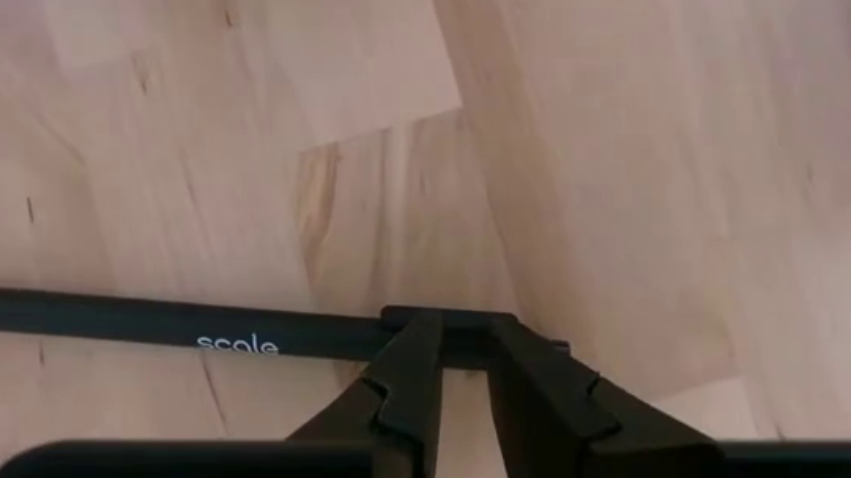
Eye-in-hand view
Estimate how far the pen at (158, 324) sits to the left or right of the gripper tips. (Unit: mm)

Looks like 64 mm left.

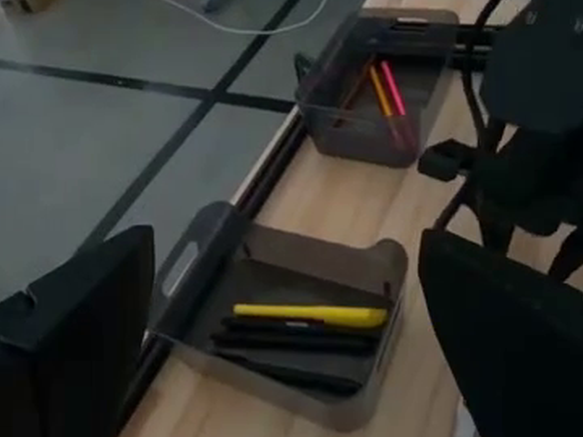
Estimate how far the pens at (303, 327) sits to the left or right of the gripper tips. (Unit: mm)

Looks like 36 mm right.

